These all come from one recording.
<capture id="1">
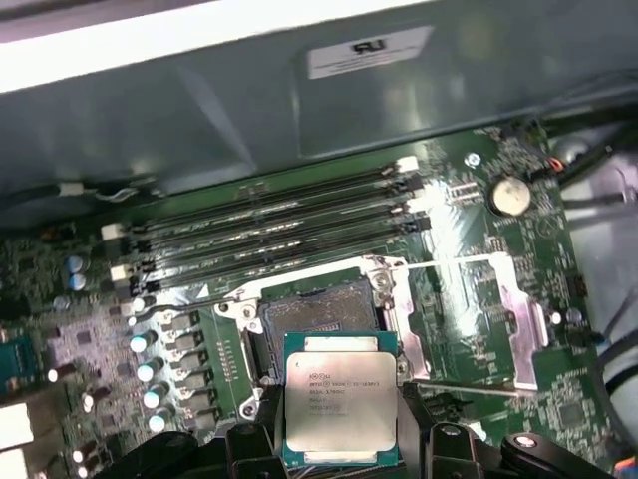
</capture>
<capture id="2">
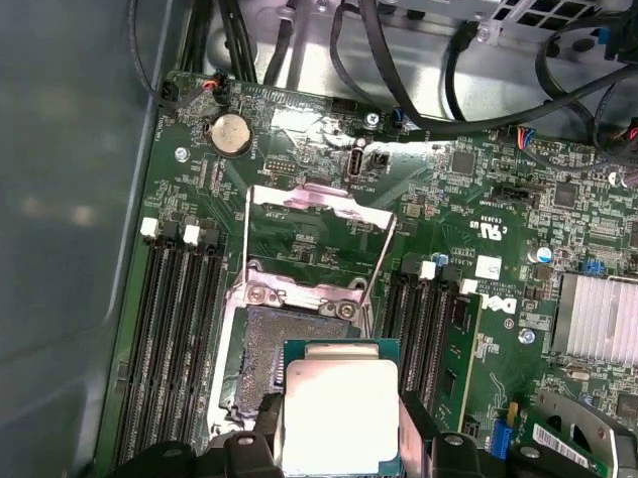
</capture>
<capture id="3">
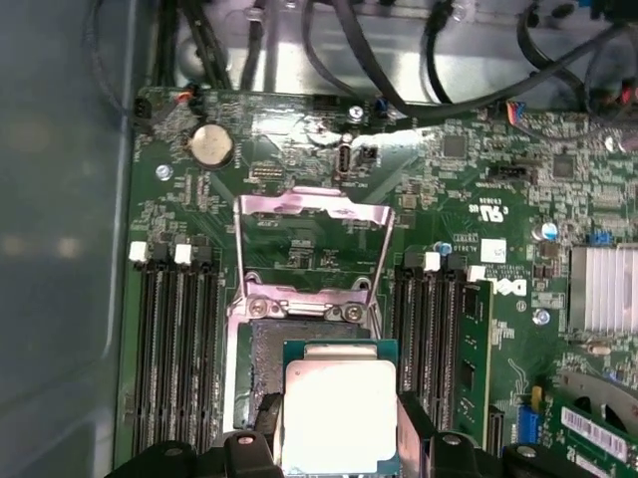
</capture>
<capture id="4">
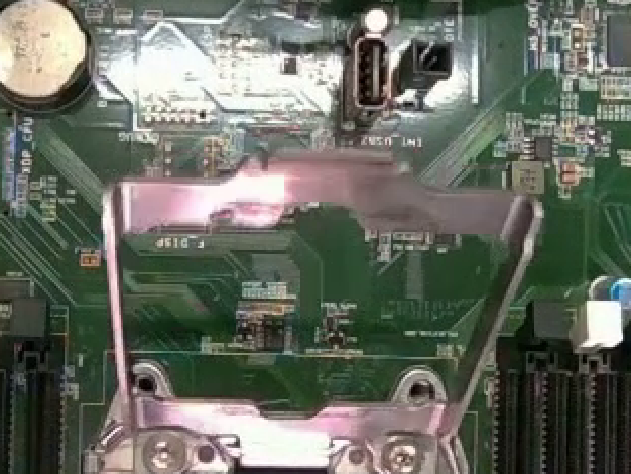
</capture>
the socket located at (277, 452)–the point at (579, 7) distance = 11.2 cm
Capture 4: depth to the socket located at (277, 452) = 15.4 cm
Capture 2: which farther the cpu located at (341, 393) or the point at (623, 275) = The point at (623, 275)
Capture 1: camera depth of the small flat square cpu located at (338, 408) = 15.2 cm
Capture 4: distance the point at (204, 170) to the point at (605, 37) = 8.9 cm
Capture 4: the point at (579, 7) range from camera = 17.8 cm
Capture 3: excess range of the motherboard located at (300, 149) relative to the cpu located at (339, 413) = 5.0 cm
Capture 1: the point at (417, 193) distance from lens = 20.1 cm
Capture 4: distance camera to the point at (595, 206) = 17.4 cm
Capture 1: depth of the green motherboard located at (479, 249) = 21.2 cm
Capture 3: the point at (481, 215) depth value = 20.3 cm
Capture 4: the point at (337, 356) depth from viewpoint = 16.3 cm
